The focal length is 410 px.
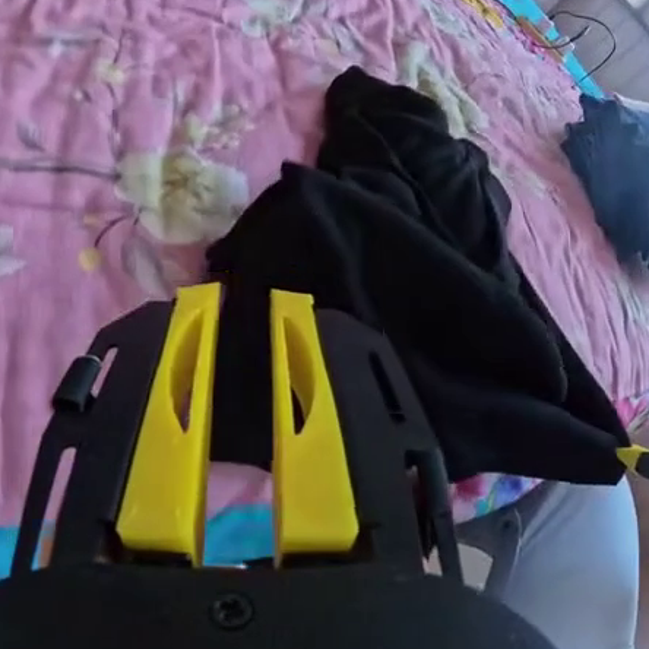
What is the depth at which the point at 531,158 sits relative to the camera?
0.753 metres

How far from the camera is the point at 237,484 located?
12.59 inches

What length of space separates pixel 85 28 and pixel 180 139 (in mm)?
197

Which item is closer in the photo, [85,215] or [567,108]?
[85,215]

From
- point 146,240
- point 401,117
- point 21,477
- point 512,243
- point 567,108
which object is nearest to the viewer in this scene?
point 21,477

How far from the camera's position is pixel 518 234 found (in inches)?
23.99

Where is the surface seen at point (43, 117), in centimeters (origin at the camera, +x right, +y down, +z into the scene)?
(-25.1, -18.8, 28.4)

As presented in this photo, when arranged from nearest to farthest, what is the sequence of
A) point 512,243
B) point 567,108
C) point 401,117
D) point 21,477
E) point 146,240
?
point 21,477 < point 146,240 < point 401,117 < point 512,243 < point 567,108

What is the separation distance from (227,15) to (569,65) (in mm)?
1582

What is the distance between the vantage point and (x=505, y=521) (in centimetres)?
66.3

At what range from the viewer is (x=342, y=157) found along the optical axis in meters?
0.422

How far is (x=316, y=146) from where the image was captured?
0.439 meters

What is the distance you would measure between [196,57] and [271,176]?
0.183 meters

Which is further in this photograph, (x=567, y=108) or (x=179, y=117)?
(x=567, y=108)

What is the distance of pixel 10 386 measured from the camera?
0.779 ft

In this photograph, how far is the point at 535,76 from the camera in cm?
101.4

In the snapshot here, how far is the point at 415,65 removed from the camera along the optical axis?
65.7 cm

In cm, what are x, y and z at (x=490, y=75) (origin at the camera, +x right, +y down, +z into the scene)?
(39.8, -54.4, 79.6)

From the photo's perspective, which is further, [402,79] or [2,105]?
[402,79]

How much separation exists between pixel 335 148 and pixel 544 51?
4.717 ft

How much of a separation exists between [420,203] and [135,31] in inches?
15.05

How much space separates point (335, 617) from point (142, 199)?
0.348 m

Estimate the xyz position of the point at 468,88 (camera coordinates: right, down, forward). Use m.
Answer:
(0.307, -0.459, 0.725)
